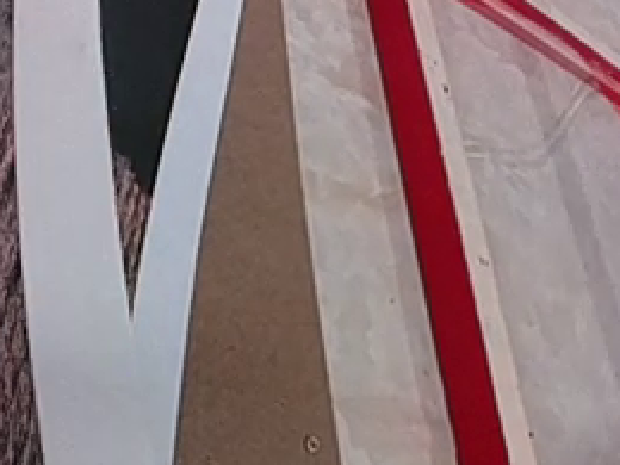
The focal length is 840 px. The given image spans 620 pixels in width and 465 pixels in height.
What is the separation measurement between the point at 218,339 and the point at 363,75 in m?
0.15

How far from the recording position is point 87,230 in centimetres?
20.6

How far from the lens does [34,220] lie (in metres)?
0.20

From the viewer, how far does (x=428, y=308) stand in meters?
0.29

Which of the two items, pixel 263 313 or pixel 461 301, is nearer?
pixel 263 313

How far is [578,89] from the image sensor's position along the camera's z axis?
0.48m

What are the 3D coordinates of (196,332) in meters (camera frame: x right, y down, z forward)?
(-0.029, 0.025, 0.215)

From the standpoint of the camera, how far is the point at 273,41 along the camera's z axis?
290 mm

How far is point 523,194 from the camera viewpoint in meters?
0.37

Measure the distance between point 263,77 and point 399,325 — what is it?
9.4cm

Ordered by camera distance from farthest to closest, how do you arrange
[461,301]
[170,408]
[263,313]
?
1. [461,301]
2. [263,313]
3. [170,408]

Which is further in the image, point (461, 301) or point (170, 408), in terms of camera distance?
point (461, 301)

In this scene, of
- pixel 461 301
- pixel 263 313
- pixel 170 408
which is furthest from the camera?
pixel 461 301

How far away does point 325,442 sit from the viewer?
0.739 feet

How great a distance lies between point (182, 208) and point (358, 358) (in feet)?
0.24

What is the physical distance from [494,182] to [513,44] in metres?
0.12

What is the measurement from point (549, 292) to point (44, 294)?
0.23 meters

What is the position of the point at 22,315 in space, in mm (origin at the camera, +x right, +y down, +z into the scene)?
(-66, 18, 184)

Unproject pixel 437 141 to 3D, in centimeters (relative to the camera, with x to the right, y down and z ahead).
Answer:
(4.6, -3.4, 30.6)

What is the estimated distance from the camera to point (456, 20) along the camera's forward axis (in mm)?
405

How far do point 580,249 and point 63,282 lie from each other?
27.4 cm

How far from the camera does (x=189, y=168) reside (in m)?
0.24
